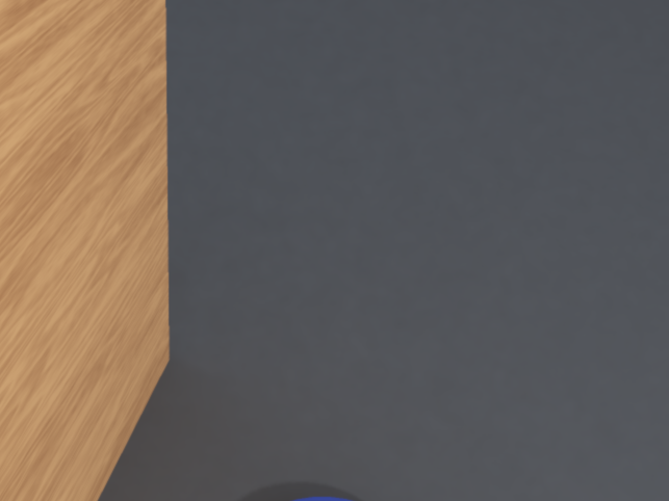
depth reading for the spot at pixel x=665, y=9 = 2.26 m
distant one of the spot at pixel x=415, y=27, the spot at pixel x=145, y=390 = the spot at pixel x=415, y=27
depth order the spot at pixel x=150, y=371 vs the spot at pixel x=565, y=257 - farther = the spot at pixel x=565, y=257
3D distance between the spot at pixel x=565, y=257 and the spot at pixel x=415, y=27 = 0.83 m
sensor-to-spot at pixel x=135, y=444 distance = 1.02 m
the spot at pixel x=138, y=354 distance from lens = 1.01 m
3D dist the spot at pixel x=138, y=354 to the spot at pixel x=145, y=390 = 0.07 m
